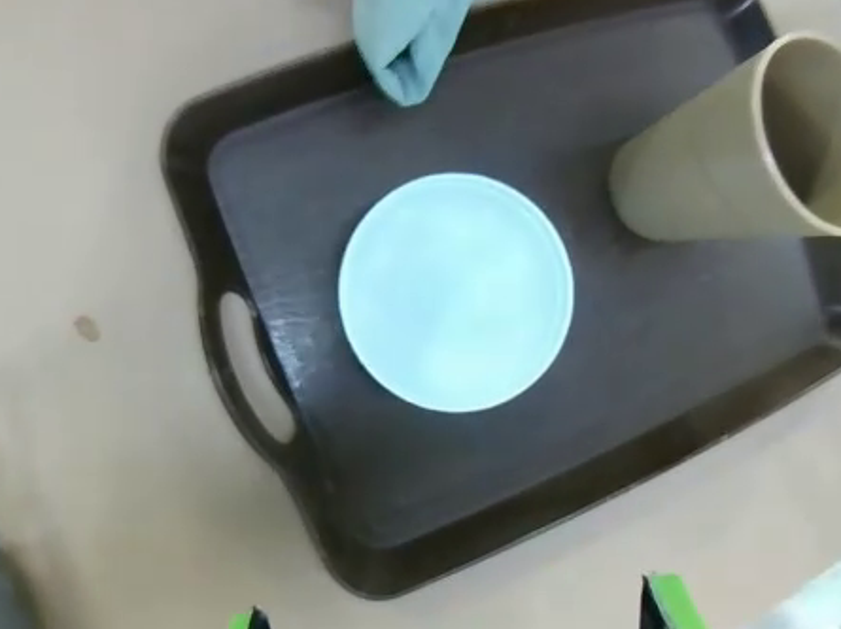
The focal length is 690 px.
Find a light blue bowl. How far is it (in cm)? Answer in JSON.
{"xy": [456, 271], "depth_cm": 34.4}
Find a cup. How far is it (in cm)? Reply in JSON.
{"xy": [775, 182], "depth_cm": 24.6}
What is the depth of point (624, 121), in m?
0.409
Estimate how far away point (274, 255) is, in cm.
36.0
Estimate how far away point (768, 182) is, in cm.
25.2
